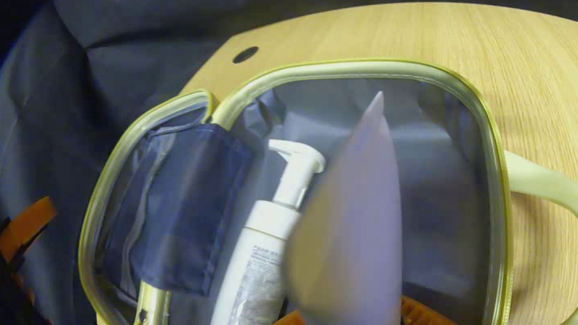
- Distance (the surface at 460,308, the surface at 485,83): 10.9in
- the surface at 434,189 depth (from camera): 7.2in
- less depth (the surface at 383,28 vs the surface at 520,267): the surface at 520,267
